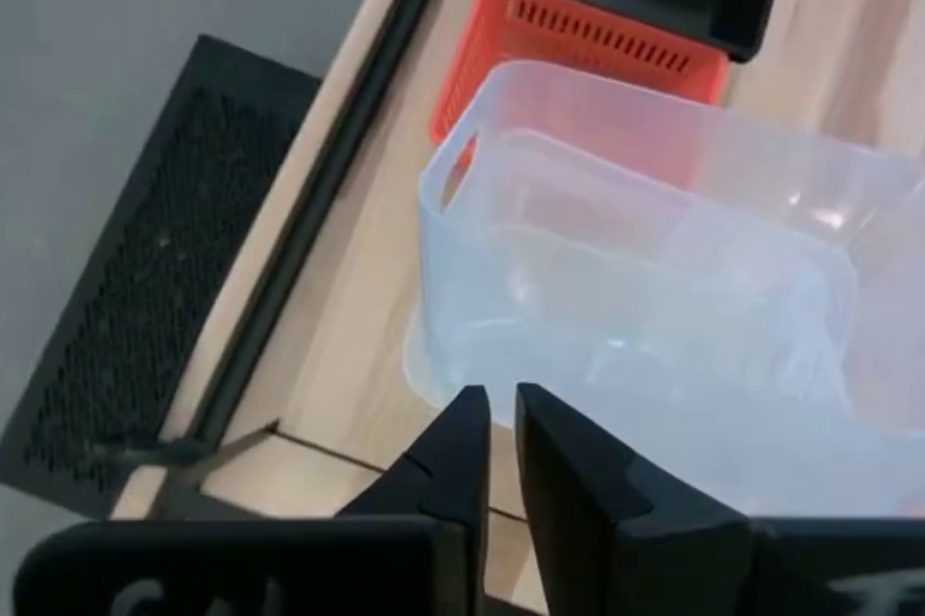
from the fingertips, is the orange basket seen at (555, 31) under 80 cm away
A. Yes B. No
A.
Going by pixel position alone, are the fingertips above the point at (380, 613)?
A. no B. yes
B.
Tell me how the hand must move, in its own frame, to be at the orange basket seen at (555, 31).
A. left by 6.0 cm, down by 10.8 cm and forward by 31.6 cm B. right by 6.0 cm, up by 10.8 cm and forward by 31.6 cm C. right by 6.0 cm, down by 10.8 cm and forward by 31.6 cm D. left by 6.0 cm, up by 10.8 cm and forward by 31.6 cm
B.
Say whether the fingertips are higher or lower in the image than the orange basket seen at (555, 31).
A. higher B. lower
B.
